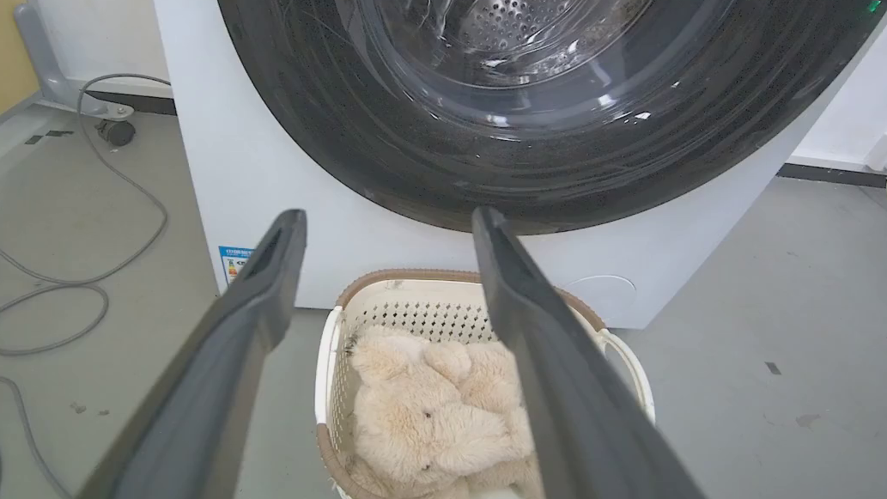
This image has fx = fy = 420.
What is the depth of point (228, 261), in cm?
51.3
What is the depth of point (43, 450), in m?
0.434
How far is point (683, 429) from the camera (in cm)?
53.5
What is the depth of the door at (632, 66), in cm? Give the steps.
Actual size ≈ 47.4 cm
Edges: (243, 66), (847, 66)
Apparent size = 847 - 243 = 604 px
Distance = focal length * actual size / apparent size = 420 * 47.4 / 604 = 33.0 cm
